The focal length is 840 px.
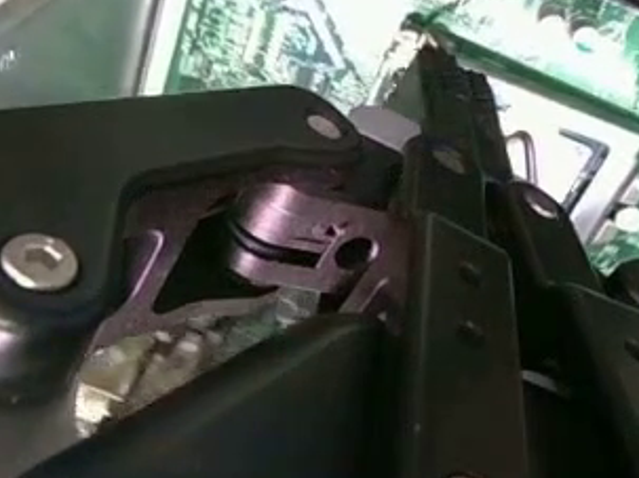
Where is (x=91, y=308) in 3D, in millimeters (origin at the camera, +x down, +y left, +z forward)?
(6, 19, 72)

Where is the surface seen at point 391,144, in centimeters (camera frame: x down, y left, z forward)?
(-1.5, -1.2, 13.3)

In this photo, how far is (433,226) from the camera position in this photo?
99 mm

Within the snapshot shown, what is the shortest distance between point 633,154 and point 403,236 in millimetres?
115

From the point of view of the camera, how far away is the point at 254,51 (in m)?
0.206

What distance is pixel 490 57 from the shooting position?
0.192 m

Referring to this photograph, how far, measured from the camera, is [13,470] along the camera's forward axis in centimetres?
6.9

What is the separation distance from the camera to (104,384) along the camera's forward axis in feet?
0.836

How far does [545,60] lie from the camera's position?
0.618 ft

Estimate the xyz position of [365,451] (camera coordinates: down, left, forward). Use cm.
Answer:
(1.8, -0.4, 7.4)

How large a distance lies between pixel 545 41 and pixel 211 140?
113 mm

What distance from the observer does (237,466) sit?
68 millimetres

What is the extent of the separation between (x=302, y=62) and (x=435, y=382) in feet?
0.465

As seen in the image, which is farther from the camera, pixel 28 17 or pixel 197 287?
pixel 28 17

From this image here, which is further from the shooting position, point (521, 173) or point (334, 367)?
point (521, 173)

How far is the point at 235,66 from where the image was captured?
0.689 feet

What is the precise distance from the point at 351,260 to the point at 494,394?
44mm

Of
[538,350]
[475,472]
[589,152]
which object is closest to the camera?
[475,472]

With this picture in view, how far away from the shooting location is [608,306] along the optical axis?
0.330 ft

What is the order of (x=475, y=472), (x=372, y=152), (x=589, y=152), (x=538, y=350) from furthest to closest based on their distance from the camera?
1. (x=589, y=152)
2. (x=372, y=152)
3. (x=538, y=350)
4. (x=475, y=472)

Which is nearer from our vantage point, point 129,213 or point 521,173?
point 129,213

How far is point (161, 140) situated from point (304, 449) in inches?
1.57

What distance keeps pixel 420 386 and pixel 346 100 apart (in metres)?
0.142
